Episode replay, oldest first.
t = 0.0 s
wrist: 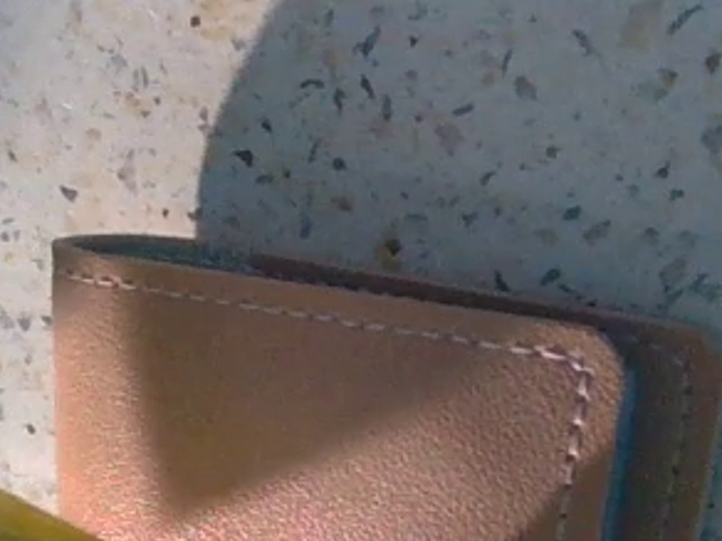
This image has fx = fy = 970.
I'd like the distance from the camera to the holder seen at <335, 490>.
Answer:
4.0 in
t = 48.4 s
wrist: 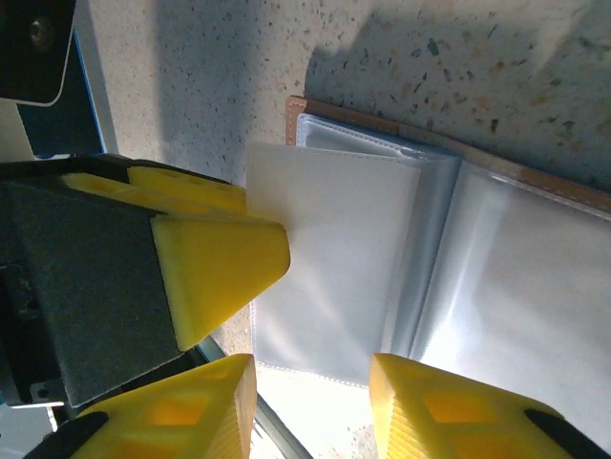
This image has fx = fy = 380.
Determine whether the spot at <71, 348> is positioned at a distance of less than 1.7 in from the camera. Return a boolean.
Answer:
false
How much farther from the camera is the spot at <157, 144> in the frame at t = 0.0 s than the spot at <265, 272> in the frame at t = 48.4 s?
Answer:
1.0 in
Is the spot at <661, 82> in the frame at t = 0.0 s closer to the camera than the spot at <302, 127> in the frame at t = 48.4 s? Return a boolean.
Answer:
true
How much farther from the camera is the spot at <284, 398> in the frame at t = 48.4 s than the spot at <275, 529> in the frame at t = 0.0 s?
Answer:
6.4 in
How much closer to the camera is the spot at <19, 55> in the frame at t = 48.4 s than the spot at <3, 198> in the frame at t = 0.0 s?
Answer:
1.4 in
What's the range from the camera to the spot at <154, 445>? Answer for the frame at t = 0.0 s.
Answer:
4.3 in
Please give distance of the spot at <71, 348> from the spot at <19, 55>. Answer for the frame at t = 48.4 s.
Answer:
3.4 in
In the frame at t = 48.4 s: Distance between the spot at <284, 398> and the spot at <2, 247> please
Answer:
8.6 in
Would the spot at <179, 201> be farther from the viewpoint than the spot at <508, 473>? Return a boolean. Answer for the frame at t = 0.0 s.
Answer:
true
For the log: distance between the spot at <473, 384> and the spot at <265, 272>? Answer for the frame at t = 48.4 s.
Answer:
2.3 in
